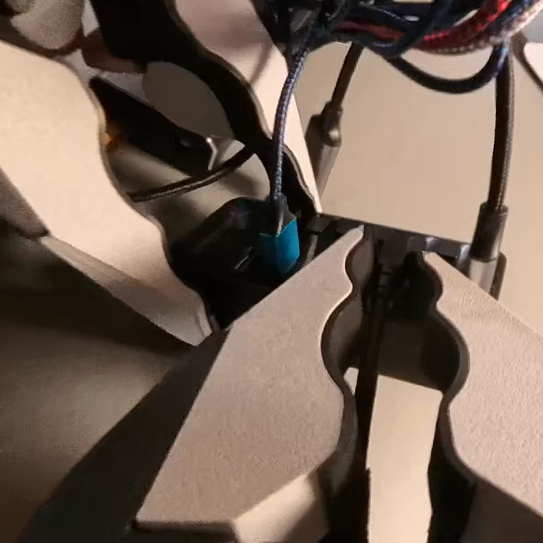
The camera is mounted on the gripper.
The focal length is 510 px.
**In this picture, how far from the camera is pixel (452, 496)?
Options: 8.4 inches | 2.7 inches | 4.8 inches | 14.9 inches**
2.7 inches

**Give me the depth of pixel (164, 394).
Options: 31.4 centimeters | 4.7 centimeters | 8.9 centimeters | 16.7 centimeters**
8.9 centimeters

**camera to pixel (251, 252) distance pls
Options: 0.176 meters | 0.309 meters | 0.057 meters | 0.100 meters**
0.176 meters

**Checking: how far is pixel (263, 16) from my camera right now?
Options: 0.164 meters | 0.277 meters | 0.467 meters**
0.164 meters

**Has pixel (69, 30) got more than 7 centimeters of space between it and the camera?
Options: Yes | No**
Yes

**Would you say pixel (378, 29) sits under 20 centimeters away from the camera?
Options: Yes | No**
Yes

